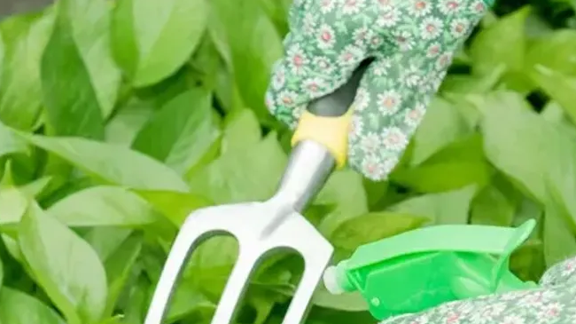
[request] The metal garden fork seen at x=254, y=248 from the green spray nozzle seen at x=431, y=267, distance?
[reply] 90 millimetres
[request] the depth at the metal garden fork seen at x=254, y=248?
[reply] 908 millimetres
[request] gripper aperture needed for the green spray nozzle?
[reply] 32 millimetres
